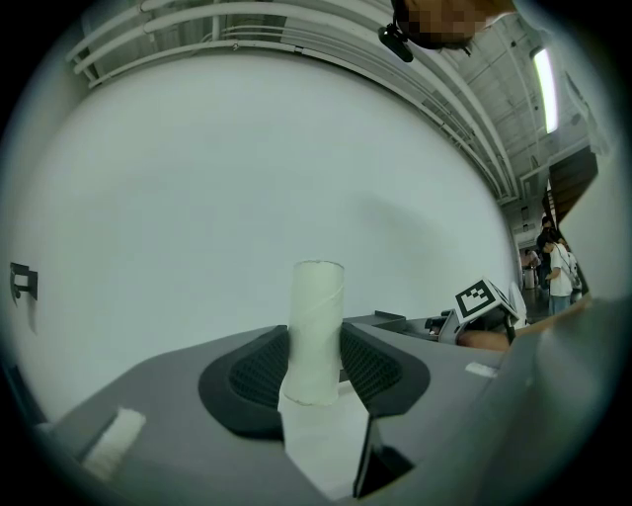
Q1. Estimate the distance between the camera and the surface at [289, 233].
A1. Its depth is about 28.0 cm.

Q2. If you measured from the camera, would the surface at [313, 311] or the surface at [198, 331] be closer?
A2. The nearer one is the surface at [313, 311].

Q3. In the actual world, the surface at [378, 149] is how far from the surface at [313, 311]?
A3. 55.8 cm

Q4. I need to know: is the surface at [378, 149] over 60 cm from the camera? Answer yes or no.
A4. no

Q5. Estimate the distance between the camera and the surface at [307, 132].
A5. Depth: 35.1 cm.

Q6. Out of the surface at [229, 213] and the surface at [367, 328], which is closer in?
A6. The nearer one is the surface at [367, 328].

